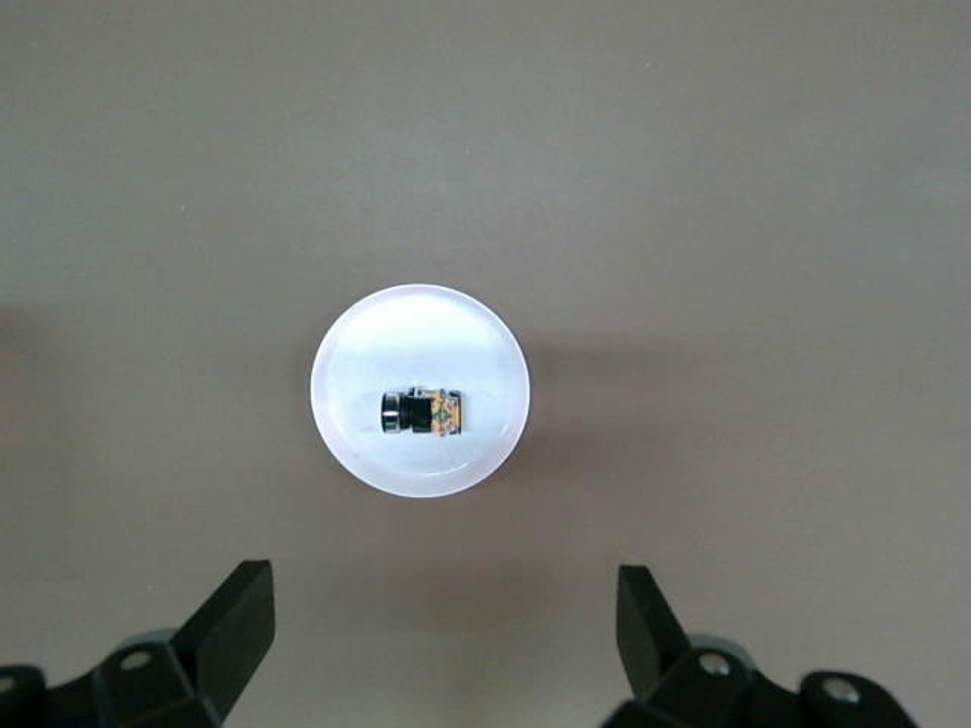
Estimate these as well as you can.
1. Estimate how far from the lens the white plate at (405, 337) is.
50.3 cm
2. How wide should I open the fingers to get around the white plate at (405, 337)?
18.5 cm
